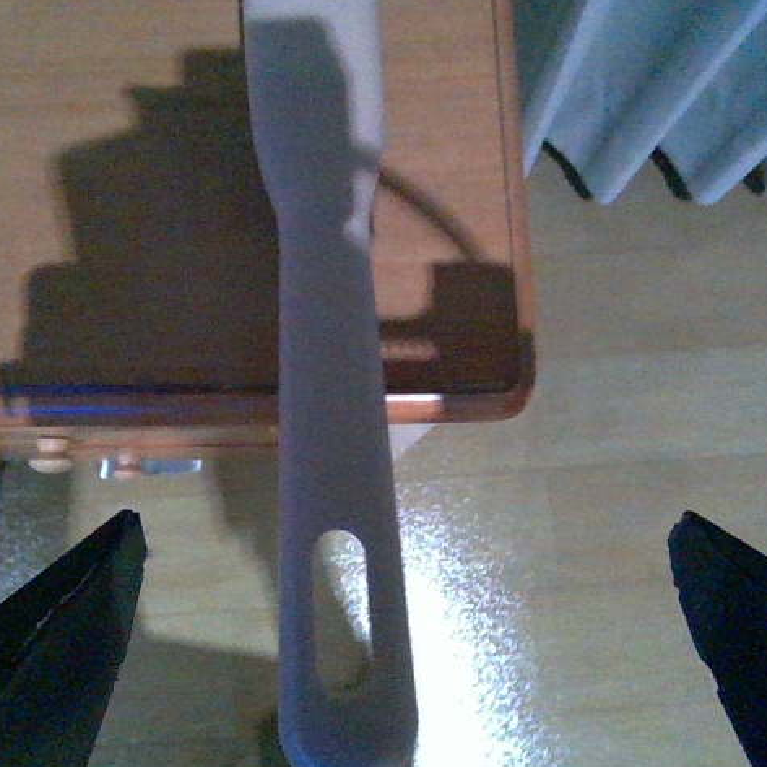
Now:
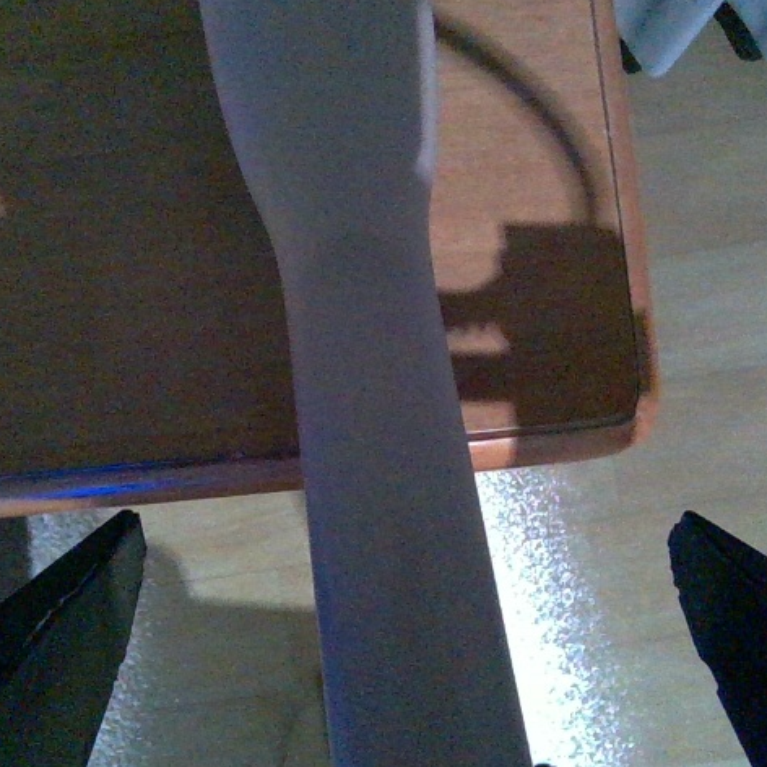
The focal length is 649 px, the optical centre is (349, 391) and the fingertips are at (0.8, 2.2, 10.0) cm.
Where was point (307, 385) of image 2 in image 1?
[288, 307]
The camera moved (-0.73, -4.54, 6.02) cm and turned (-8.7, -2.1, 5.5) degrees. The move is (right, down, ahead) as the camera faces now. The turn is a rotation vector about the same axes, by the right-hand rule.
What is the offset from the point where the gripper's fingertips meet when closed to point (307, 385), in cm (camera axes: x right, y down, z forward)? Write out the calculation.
In image 1: (288, 307)
Lens distortion: small
With the camera's turn undone = (288, 307) rotated by (8.7, 2.1, -5.5) degrees = (298, 210)
Disparity in y = 210 - 385 = -175 px
Pixels from centre = 210 - 391 = -181 px
Depth = (focal length * move down - pixels from centre * move ahead) / disparity = (649 * (-4.54) - (-181) * 6.02) / (-175) = (-2946.46 - (-1089.62)) / (-175) = -1856.84 / (-175) = 10.6 cm
Right of the camera = (x - centre x) * depth / focal length = (307 - 349) * 10.6 / 649 = -0.7 cm
Down from the camera = (y - centre y) * depth / focal length = (385 - 391) * 10.6 / 649 = -0.1 cm
From the fingertips = (right, down, depth) - fingertips = (-0.7, -0.1, 10.6) - (0.8, 2.2, 10.0) = (-1.5, -2.3, 0.6) cm
Between the fingers? no
